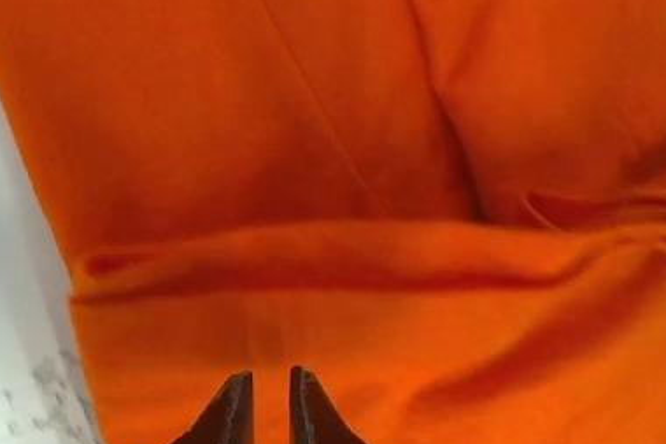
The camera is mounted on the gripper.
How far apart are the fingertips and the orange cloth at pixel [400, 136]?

0.074 m

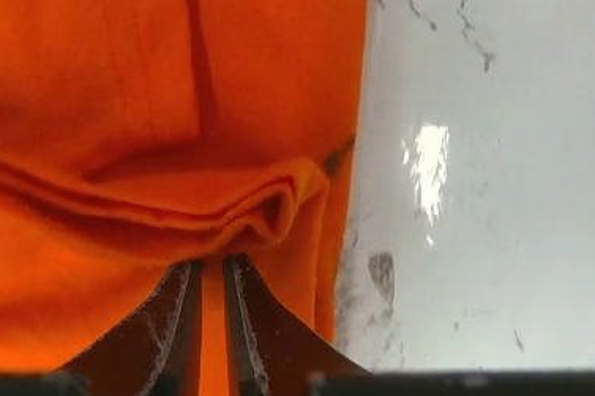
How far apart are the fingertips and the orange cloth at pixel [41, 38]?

0.069 m

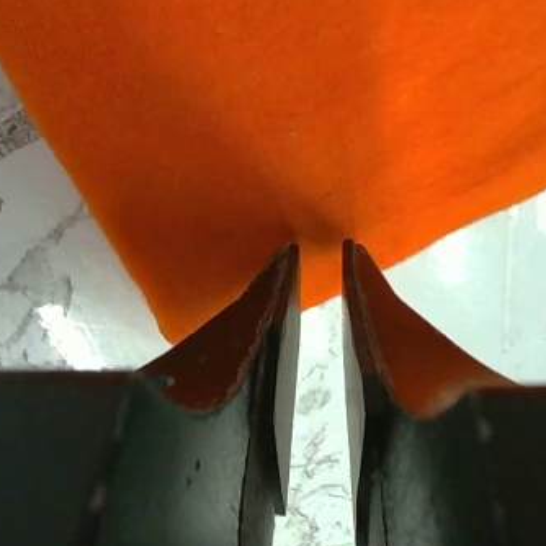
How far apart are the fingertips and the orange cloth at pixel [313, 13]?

0.056 m

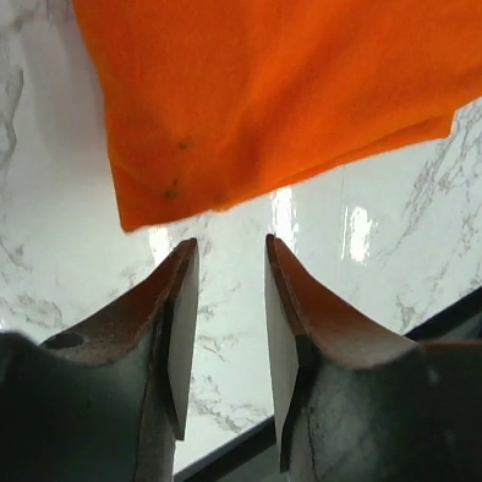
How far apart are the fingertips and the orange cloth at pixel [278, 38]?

0.066 m

